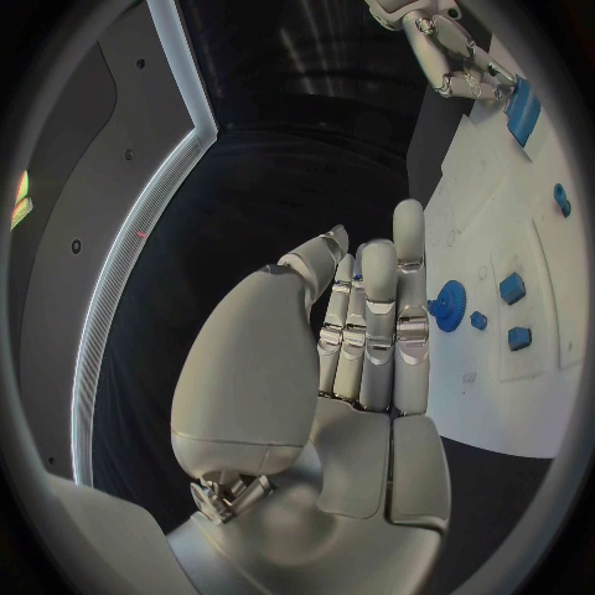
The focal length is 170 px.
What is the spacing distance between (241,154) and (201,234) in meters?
0.60

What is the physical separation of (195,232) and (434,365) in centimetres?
114.2

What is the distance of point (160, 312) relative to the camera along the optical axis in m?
0.75

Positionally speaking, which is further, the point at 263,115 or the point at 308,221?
the point at 263,115

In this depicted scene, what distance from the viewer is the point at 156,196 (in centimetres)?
96.2

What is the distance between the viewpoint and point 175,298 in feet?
2.52

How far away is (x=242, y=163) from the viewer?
99.0 centimetres

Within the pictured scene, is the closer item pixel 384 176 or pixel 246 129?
pixel 384 176

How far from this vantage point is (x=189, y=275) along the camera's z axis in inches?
31.08

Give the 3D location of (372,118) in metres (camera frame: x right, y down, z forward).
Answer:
(0.509, -1.001, 0.844)

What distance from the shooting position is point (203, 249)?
2.682 feet

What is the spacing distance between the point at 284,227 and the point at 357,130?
2.907 ft

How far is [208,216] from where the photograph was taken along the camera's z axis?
0.89m

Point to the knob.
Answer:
(450, 301)

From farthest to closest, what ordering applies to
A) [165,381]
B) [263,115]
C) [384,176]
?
[263,115] → [384,176] → [165,381]

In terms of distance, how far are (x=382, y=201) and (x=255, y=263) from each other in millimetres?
689

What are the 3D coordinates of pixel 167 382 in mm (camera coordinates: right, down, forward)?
(-640, 330, 630)

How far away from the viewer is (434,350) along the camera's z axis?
0.21 m
